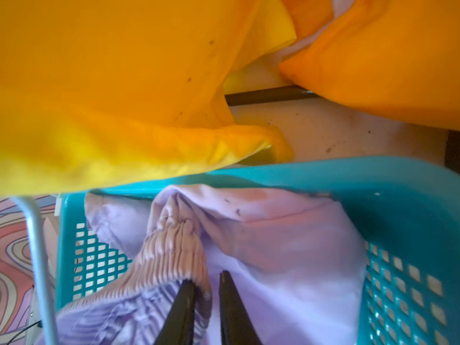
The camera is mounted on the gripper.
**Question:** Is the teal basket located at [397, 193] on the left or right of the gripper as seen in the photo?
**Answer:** From what I can see, right.

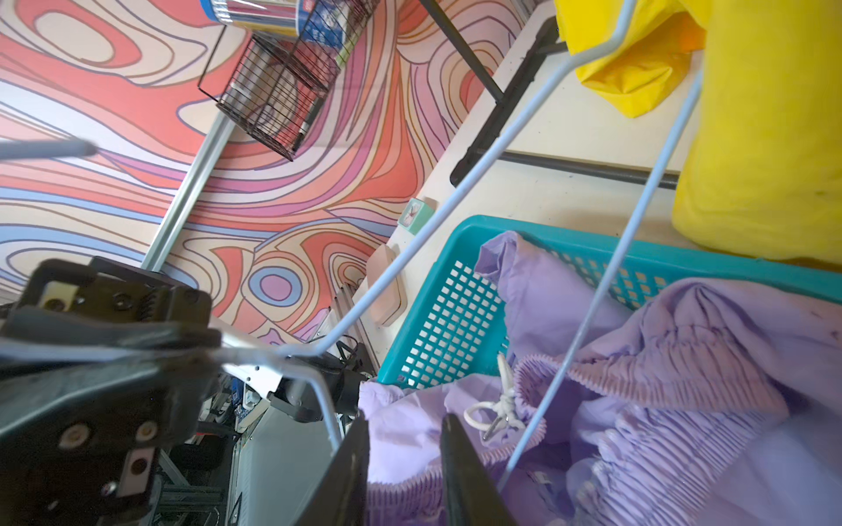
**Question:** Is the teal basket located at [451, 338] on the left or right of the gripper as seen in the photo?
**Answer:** From what I can see, right.

